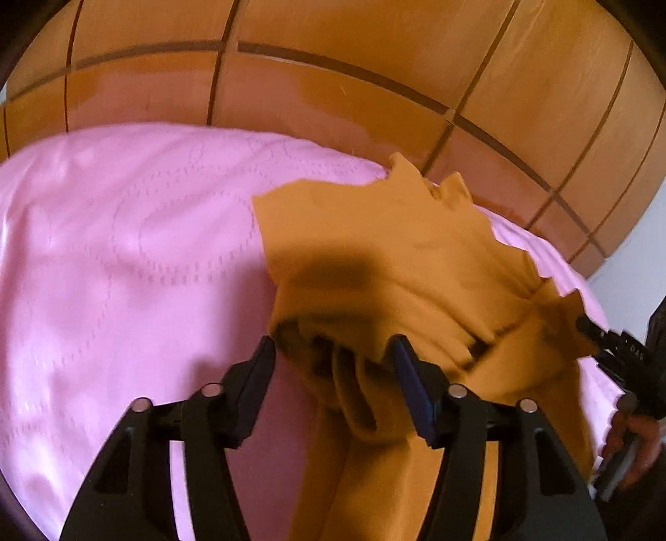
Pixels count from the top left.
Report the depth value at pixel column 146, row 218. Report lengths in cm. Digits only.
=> 16.6
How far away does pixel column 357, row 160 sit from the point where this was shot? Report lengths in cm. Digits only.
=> 32.2
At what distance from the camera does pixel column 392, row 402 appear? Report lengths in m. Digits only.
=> 0.113
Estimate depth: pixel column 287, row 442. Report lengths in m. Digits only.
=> 0.111
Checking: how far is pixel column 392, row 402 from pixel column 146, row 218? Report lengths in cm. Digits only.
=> 21.8
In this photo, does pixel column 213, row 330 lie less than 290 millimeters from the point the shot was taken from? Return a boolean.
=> true
